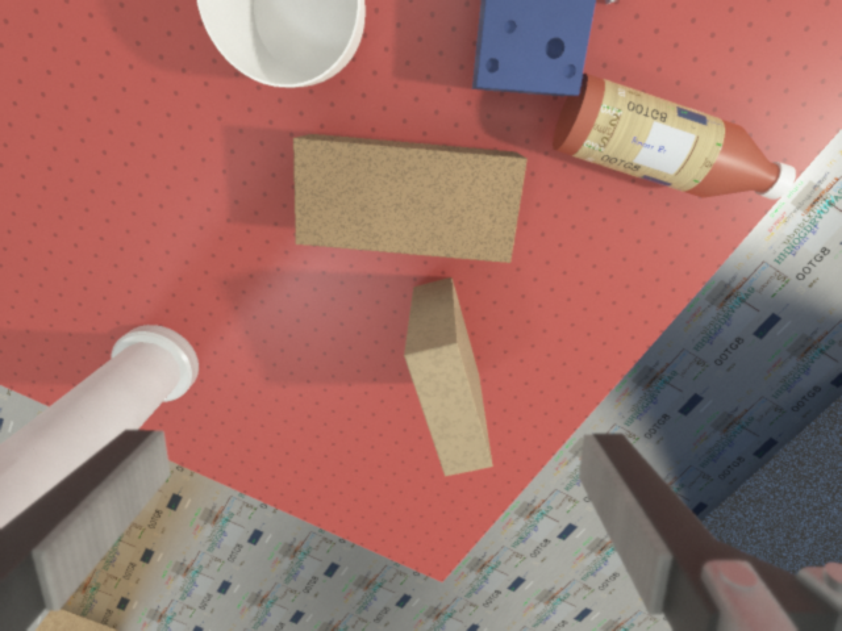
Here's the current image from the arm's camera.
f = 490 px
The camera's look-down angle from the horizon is 67°.
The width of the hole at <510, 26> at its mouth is 0.01m.
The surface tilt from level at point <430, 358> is 1°.
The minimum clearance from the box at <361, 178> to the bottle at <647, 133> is 0.03m.
